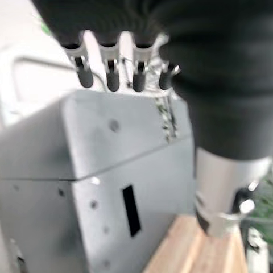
[INFO] camera-to-point 43,226 distance: 11.5 in
[INFO] nearest to cam (point 49,179|point 229,203): Point 229,203
[INFO] nearer of point 206,171 and point 107,200: Point 206,171
[INFO] point 123,197 distance from lens: 12.1 in
[INFO] depth to point 210,208: 3.9 in
[INFO] point-to-point distance point 49,179–point 43,226: 3.5 in
